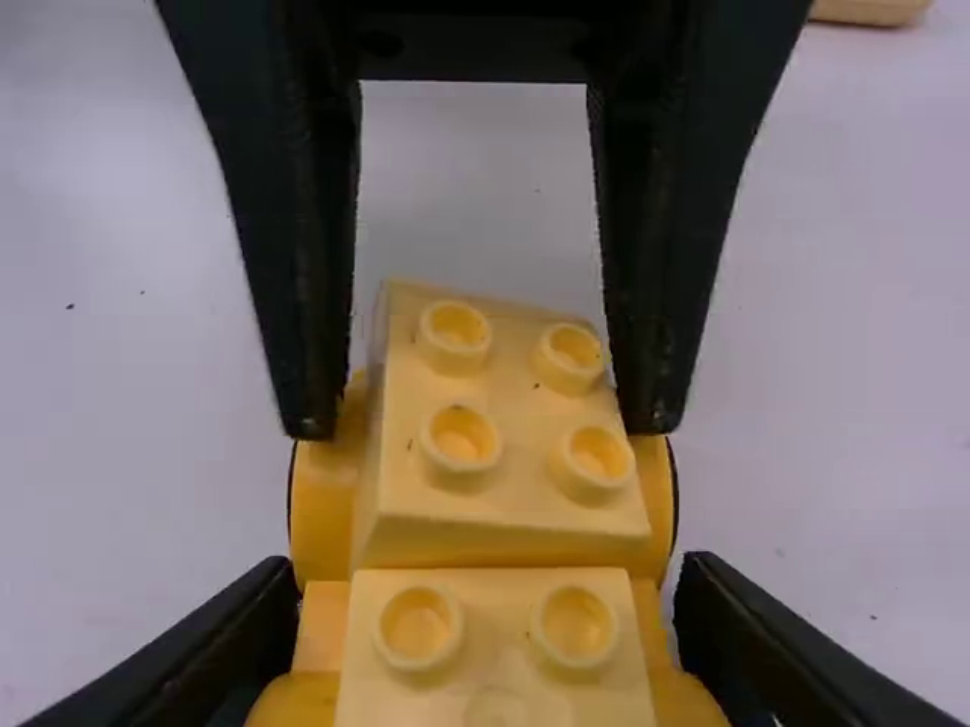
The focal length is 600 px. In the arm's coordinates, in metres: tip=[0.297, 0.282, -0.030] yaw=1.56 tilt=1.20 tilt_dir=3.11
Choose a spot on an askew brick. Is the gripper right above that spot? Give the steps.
Askew brick: pixel (500, 432)
Where the gripper would land: (491, 588)
Offset right in the image ≈ -0.001 m
Offset up in the image ≈ 0.003 m
Image right, in the arm's axes = (cos(yaw), sin(yaw)) = (cos(1.56), sin(1.56)) = (0.011, 1.000)
Image up, in the arm's axes = (-sin(yaw), cos(yaw)) = (-1.000, 0.011)
Move = offset right × image right + offset up × image up = -0.001 × (0.011, 1.000) + 0.003 × (-1.000, 0.011) = (-0.003, -0.001) m
New position = tip + move = (0.297, 0.282) + (-0.003, -0.001) = (0.294, 0.281) m
Length of the move = √((-0.003)² + (-0.001)²) = 0.003 m
Lined up (within 0.02 m)? 0.003 < 0.02, so yes
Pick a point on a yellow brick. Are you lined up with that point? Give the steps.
Yellow brick: pixel (493, 650)
Where the gripper would land: (491, 588)
Offset right in the image ≈ -0.002 m
Offset up in the image ≈ -0.018 m
Image right, in the arm's axes = (cos(yaw), sin(yaw)) = (cos(1.56), sin(1.56)) = (0.011, 1.000)
Image up, in the arm's axes = (-sin(yaw), cos(yaw)) = (-1.000, 0.011)
Move = offset right × image right + offset up × image up = -0.002 × (0.011, 1.000) + (-0.018) × (-1.000, 0.011) = (0.018, -0.002) m
New position = tip + move = (0.297, 0.282) + (0.018, -0.002) = (0.315, 0.280) m
Length of the move = √(0.018² + (-0.002)²) = 0.018 m
Lined up (within 0.02 m)? 0.018 < 0.02, so yes
